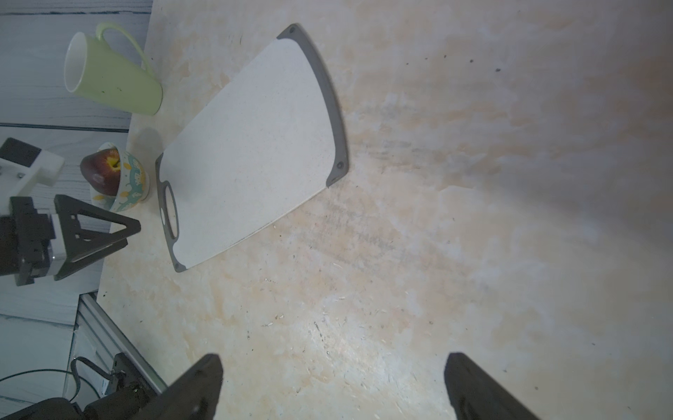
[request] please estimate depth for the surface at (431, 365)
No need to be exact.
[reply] About 8 inches.
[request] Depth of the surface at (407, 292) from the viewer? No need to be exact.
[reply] Depth: 9 inches.
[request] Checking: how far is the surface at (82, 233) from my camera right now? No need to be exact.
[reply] Around 11 inches.
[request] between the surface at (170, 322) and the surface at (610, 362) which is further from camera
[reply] The surface at (170, 322) is more distant.
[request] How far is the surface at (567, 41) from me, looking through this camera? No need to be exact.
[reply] I'd estimate 7 inches.
